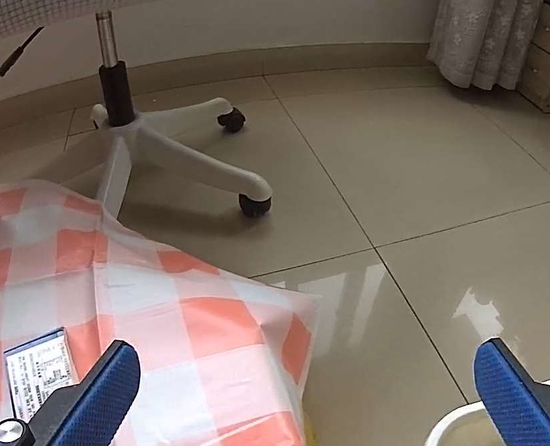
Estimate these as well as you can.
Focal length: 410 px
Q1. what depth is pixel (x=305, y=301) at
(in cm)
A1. Around 41.4 cm.

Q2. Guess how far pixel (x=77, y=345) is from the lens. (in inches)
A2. Around 11.3 in.

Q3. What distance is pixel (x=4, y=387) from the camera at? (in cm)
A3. Around 25.6 cm.

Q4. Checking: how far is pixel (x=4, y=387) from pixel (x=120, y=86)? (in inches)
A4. Around 21.8 in.

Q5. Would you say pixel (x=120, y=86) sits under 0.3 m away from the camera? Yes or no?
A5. No.

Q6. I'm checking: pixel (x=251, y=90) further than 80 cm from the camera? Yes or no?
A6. Yes.

